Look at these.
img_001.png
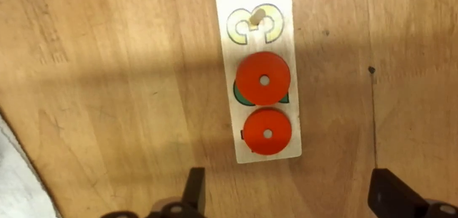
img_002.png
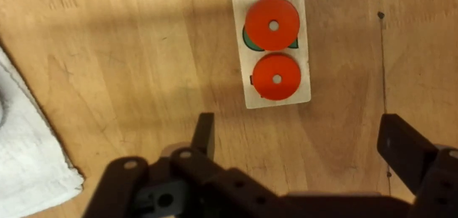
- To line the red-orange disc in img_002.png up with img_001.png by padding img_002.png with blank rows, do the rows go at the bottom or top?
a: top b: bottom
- a
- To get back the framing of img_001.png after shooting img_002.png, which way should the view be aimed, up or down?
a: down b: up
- b
